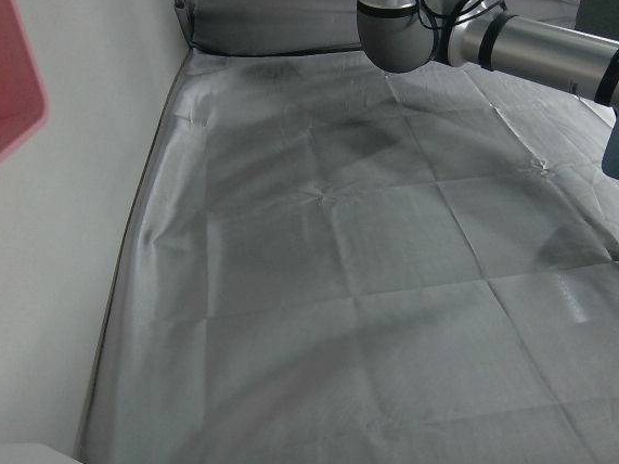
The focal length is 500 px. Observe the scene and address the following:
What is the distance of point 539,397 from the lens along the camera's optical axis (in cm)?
53.2

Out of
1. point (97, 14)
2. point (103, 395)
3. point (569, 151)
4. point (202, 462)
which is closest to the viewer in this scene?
point (202, 462)

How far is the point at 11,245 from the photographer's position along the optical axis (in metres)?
0.406

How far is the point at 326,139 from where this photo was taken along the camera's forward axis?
0.903 m

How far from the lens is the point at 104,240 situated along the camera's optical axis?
595 millimetres

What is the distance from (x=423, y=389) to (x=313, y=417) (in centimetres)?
12.1

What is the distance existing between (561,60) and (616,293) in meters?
0.346

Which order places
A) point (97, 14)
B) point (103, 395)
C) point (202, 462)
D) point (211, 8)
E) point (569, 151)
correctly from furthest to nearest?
1. point (211, 8)
2. point (569, 151)
3. point (97, 14)
4. point (103, 395)
5. point (202, 462)

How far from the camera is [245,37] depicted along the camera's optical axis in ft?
3.871

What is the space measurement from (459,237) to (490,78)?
51.4cm

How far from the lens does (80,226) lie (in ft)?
1.753

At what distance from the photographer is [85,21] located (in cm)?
57.3

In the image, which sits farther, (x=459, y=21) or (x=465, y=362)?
(x=459, y=21)

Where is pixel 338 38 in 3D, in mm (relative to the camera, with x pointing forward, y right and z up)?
(1199, 70, 467)

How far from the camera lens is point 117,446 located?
49.2 centimetres

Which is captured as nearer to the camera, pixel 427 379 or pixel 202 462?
pixel 202 462

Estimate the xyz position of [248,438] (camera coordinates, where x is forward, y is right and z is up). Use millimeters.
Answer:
(498, -60, -204)

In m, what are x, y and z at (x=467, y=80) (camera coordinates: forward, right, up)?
(1.063, 0.336, 0.321)

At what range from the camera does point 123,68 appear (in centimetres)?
69.0

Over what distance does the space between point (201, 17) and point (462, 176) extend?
0.731 metres

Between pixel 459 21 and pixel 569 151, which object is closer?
pixel 459 21

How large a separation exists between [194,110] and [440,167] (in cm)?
45.2

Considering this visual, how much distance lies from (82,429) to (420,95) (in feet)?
2.741
